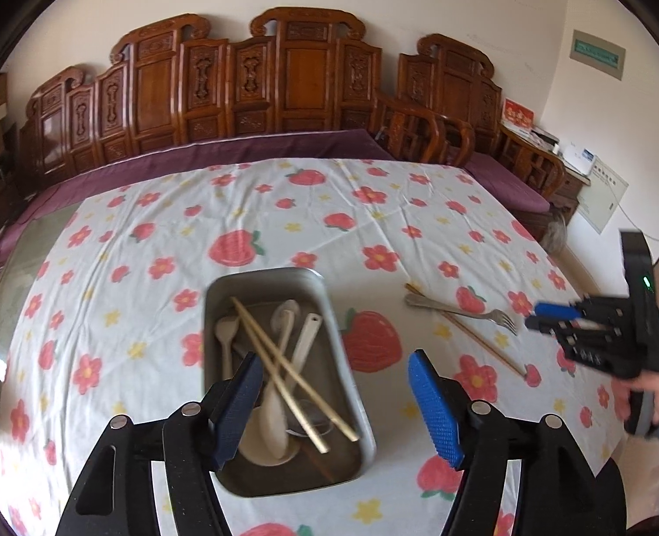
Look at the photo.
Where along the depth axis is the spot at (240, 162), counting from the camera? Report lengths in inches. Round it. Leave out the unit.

33

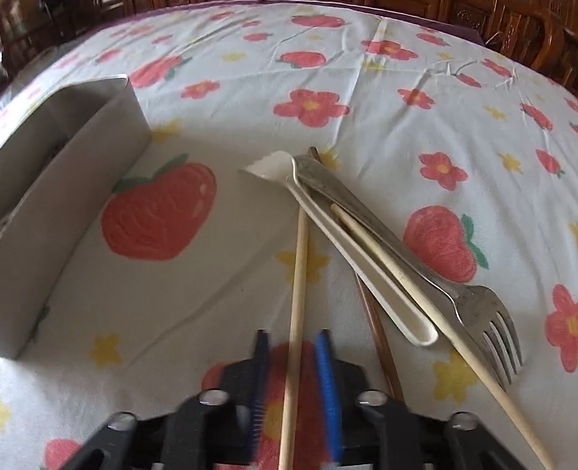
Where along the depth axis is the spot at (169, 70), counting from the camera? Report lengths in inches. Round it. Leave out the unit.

11

